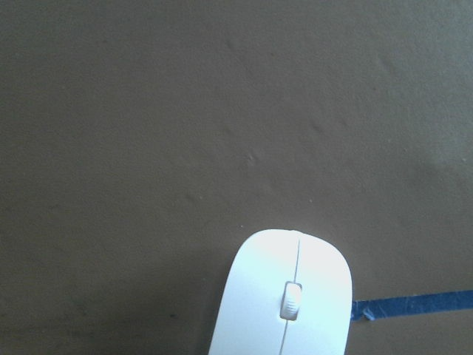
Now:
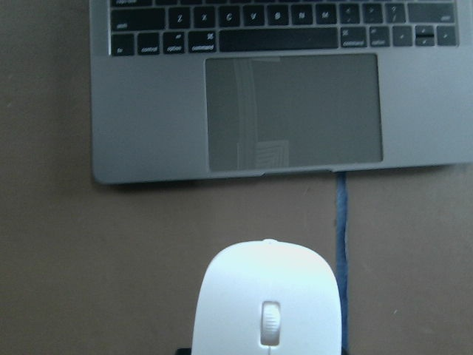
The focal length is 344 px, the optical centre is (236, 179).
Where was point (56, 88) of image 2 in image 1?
out of view
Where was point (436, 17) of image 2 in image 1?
out of view
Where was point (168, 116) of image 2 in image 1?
out of view
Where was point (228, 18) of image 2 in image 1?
out of view
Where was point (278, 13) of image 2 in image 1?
out of view
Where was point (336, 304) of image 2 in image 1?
moved
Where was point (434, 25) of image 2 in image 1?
out of view
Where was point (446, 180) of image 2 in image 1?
out of view
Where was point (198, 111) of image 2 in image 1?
out of view
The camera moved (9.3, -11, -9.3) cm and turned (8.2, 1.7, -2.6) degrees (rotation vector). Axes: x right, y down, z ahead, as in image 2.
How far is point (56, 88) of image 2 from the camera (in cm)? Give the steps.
Match in image 1: out of view, so can't triangulate
Depth by eye ~ 26.1 cm
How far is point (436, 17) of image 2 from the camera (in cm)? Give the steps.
Match in image 1: out of view, so can't triangulate
Depth by eye ~ 27.9 cm
